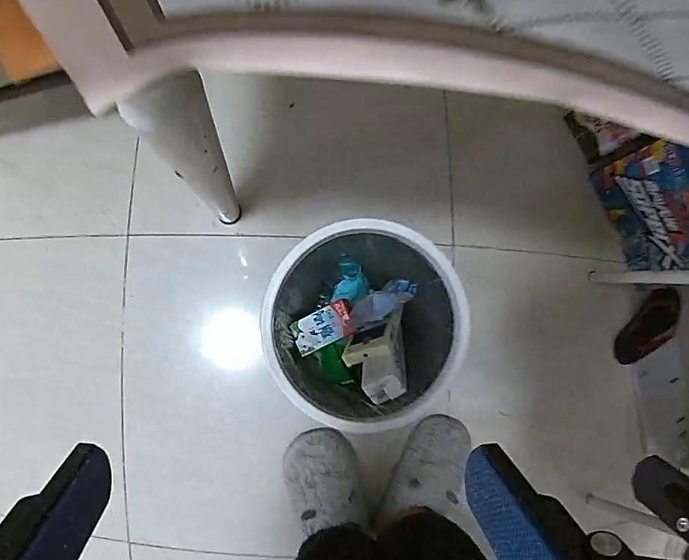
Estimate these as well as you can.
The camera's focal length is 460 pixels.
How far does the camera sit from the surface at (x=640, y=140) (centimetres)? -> Roughly 70.7 cm.
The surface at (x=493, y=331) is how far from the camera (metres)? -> 0.824 m from the camera.
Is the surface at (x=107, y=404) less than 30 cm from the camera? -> No.
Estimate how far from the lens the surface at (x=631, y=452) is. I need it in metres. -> It's roughly 0.848 m from the lens.
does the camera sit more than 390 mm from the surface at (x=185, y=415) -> Yes.
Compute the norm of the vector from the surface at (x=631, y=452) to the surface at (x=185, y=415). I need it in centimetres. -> Approximately 96.5 cm.
